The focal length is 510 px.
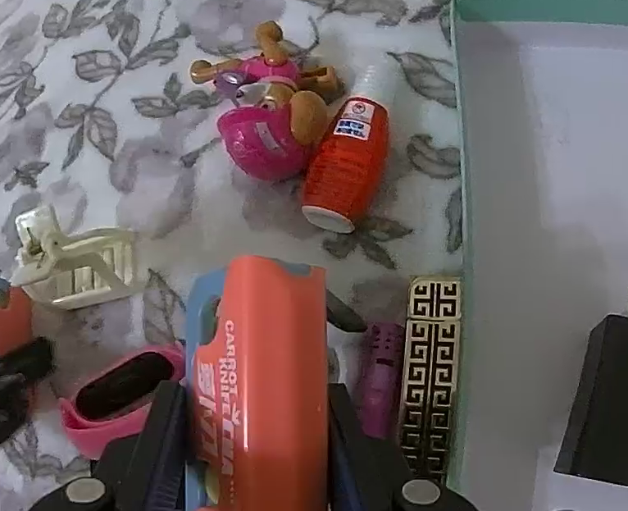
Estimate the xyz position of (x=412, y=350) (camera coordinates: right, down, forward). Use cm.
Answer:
(3.3, 3.1, 16.5)

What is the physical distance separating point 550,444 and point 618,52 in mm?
171

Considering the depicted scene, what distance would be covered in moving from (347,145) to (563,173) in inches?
3.45

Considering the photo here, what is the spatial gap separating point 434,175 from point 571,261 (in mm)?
65

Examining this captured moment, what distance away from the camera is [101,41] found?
289 millimetres

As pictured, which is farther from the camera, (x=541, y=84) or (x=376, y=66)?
(x=376, y=66)

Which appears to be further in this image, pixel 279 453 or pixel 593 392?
pixel 593 392

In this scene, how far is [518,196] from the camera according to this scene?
183mm

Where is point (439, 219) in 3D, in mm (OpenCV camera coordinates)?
(49, -14, 192)

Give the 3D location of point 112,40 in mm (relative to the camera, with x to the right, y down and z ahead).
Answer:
(-126, -140, 285)

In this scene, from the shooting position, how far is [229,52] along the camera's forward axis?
0.25 meters

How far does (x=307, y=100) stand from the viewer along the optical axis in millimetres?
192

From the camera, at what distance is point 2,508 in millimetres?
198

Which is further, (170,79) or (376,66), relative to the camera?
(170,79)

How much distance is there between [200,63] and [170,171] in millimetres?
55

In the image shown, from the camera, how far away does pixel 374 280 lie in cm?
19.1

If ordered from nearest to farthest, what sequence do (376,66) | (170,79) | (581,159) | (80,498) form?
(80,498), (581,159), (376,66), (170,79)

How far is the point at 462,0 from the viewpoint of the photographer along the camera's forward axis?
0.607ft

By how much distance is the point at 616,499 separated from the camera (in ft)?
0.45

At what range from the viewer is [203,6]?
0.27 m

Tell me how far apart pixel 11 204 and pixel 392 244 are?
22.3 centimetres

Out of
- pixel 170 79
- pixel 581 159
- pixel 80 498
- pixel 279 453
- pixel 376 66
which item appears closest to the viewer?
pixel 80 498

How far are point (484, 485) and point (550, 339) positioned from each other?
0.181 feet
